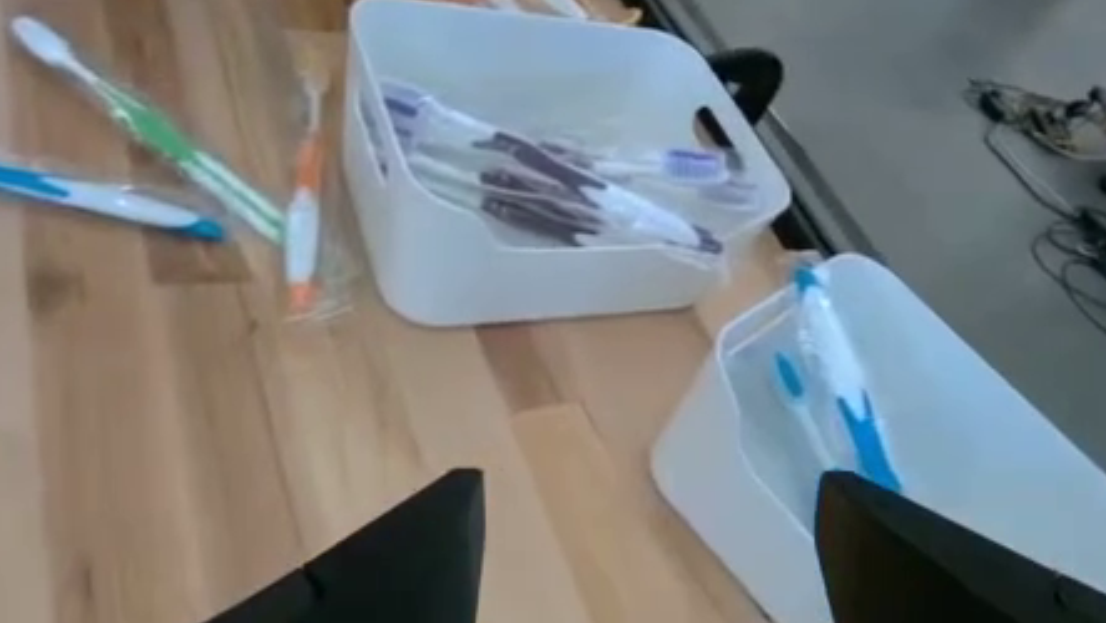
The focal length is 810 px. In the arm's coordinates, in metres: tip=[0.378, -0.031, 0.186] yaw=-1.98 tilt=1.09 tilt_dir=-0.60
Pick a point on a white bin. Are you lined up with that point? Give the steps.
White bin: at (551, 76)
Going straight down, the gripper lands: below the picture
Error right in the picture ≈ 0.024 m
Error up in the picture ≈ 0.336 m
Picture right, in the arm's axes = (cos(yaw), sin(yaw)) = (cos(-1.98), sin(-1.98)) = (-0.398, -0.917)
Picture up, in the arm's axes = (-sin(yaw), cos(yaw)) = (0.917, -0.398)
Move = error right × picture right + error up × picture up = 0.024 × (-0.398, -0.917) + 0.336 × (0.917, -0.398) = (0.299, -0.156) m
Goal = tip + move = (0.378, -0.031) + (0.299, -0.156) = (0.677, -0.187) m
Distance to move = √(0.299² + (-0.156)²) = 0.337 m
Lined up (within 0.02 m)? 0.337 ≥ 0.02, so no
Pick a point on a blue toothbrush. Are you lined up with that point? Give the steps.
Blue toothbrush: at (95, 198)
Going straight down, the gripper lands: below the picture
Error right in the picture ≈ -0.159 m
Error up in the picture ≈ 0.216 m
Picture right, in the arm's axes = (cos(yaw), sin(yaw)) = (cos(-1.98), sin(-1.98)) = (-0.398, -0.917)
Picture up, in the arm's axes = (-sin(yaw), cos(yaw)) = (0.917, -0.398)
Move = error right × picture right + error up × picture up = -0.159 × (-0.398, -0.917) + 0.216 × (0.917, -0.398) = (0.261, 0.060) m
Goal = tip + move = (0.378, -0.031) + (0.261, 0.060) = (0.639, 0.029) m
Distance to move = √(0.261² + 0.060²) = 0.268 m
Lined up (within 0.02 m)? 0.268 ≥ 0.02, so no
